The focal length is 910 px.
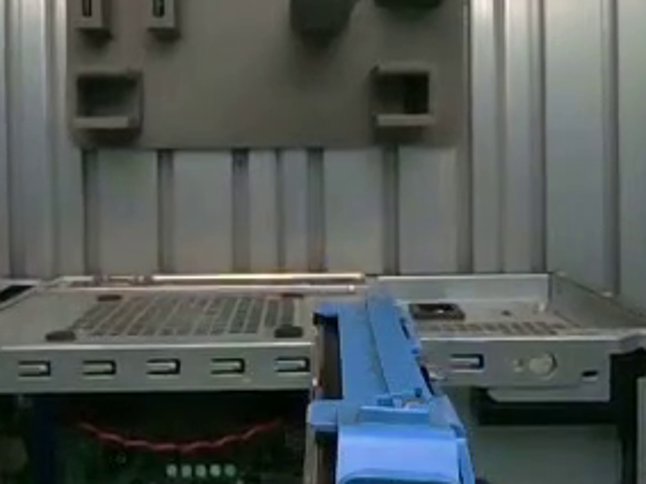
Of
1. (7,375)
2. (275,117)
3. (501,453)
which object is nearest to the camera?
(7,375)

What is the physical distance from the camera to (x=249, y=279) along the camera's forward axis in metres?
0.470

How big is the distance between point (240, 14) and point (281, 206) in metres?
0.103

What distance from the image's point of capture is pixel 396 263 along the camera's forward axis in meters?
0.488

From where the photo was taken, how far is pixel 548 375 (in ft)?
1.039

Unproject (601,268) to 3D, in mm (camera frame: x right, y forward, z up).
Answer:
(151, 491, -14)

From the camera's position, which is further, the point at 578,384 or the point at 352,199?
the point at 352,199

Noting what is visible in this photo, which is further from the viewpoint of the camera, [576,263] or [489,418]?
[576,263]

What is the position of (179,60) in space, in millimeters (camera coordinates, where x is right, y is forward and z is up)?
(-75, 467, 95)

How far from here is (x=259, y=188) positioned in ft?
1.578

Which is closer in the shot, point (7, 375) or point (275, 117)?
point (7, 375)

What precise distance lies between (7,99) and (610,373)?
0.334 metres

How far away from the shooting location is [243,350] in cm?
31.3

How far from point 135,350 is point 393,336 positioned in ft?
0.467

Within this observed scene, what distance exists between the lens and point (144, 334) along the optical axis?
0.330m

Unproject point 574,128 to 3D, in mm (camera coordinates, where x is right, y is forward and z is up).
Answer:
(136, 484, 61)

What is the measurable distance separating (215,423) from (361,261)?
113mm

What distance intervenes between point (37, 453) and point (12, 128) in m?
0.170

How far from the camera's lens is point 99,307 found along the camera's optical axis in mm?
385

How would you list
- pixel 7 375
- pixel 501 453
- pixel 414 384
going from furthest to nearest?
pixel 501 453 → pixel 7 375 → pixel 414 384

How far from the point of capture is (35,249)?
0.483 metres

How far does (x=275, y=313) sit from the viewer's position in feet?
1.203

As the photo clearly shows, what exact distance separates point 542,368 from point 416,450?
0.649ft
